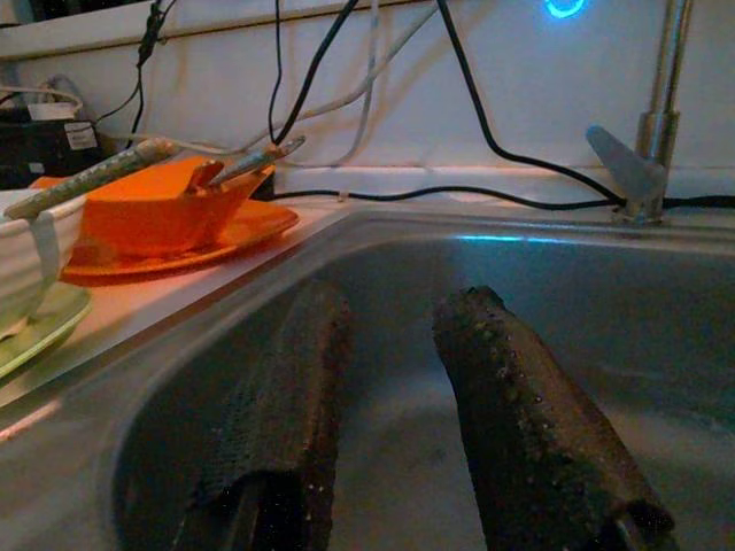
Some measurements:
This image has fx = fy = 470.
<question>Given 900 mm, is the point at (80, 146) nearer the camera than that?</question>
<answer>Yes</answer>
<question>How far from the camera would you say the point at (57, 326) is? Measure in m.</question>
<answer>0.230 m</answer>
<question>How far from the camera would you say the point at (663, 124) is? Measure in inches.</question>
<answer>14.2 in</answer>
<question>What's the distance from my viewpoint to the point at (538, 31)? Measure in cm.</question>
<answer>41.0 cm</answer>
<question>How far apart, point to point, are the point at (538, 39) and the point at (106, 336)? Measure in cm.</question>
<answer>42.0 cm</answer>
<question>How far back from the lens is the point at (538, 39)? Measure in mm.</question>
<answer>412 mm</answer>
